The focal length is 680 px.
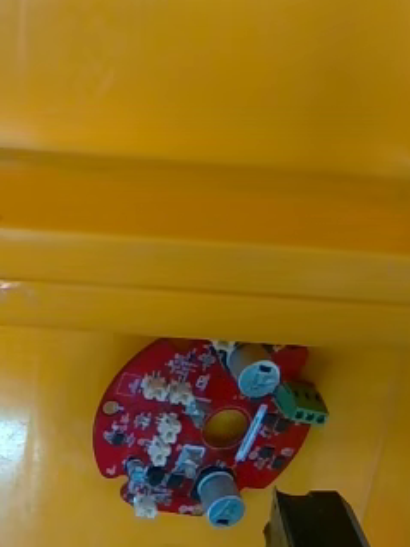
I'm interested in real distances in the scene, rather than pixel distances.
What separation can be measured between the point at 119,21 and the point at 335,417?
184mm

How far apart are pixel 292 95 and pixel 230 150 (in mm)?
29

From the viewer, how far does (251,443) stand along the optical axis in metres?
0.290

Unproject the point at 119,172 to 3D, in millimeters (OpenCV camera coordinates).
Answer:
(-29, -35, 229)

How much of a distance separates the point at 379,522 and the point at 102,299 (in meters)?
0.186

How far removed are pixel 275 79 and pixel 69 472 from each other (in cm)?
18.1

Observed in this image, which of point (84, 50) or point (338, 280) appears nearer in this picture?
point (338, 280)

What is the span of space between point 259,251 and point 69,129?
8.7cm

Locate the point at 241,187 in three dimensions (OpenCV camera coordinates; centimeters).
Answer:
(1.2, -2.9, 23.0)

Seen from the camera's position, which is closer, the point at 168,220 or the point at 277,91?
the point at 168,220

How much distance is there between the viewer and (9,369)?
0.266 meters

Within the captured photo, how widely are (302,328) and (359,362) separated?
9.4cm

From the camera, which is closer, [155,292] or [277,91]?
[155,292]

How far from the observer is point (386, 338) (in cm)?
20.7

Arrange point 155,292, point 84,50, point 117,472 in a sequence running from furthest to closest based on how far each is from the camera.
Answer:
1. point 117,472
2. point 84,50
3. point 155,292

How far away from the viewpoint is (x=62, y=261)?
0.183 metres

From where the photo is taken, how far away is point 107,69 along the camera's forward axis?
0.224 meters

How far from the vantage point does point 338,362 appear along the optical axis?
286mm

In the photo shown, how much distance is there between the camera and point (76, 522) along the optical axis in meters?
0.301

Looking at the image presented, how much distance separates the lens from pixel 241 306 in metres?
0.196

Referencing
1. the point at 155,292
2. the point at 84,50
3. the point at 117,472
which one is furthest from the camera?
the point at 117,472

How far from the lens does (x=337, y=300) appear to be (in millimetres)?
199

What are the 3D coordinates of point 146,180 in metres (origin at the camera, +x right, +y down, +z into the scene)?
(-0.020, -0.031, 0.225)
